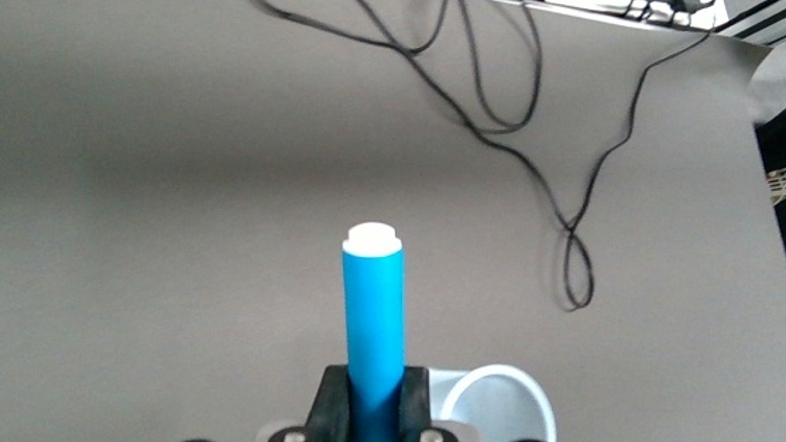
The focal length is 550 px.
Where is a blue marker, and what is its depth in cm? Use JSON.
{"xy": [373, 247], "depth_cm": 13.6}
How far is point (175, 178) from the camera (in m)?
0.379
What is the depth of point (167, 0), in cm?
40.2
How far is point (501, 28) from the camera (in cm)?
55.0
